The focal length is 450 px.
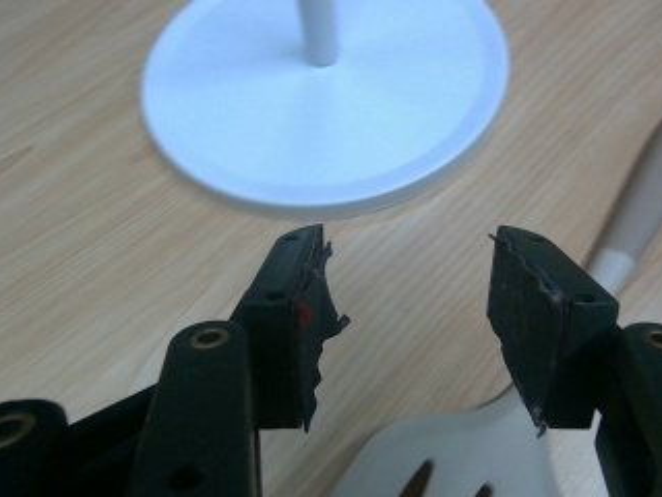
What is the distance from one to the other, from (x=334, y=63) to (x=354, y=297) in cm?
14.2

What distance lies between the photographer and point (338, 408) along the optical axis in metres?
0.18

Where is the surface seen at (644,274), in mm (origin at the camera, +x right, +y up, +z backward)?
(140, -12, -189)

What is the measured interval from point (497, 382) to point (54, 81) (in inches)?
12.36

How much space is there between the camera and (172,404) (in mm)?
60

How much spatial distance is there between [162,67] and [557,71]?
0.23m

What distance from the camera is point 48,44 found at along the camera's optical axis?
1.038 feet

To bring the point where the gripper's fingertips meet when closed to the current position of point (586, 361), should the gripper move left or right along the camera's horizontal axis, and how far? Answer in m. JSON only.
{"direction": "right", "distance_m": 0.024}

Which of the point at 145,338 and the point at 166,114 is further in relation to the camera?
the point at 166,114

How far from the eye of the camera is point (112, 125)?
273mm

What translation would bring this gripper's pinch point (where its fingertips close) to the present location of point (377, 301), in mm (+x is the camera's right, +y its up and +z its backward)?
(2, -16, -88)

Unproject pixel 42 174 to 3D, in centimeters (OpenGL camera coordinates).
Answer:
(-15.9, 4.1, -26.1)

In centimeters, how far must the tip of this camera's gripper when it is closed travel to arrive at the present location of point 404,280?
9.2

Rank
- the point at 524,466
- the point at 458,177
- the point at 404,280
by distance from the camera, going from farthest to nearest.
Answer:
the point at 458,177 > the point at 404,280 > the point at 524,466

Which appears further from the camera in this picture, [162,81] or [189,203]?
[162,81]

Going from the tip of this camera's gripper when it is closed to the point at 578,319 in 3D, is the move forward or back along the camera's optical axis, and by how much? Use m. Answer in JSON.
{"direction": "back", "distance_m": 0.043}

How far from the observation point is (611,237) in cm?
19.9

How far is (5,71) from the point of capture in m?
0.31

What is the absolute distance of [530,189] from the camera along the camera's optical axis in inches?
8.52

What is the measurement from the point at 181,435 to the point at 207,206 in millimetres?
193

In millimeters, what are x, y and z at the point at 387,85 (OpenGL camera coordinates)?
(32, 90, -248)

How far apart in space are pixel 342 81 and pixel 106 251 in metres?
0.15

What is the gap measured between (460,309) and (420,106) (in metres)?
0.11

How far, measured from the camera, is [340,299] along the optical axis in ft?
0.67

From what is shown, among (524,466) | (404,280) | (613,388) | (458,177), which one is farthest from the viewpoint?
(458,177)

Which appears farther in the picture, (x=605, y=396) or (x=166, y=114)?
(x=166, y=114)

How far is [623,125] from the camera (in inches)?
8.96
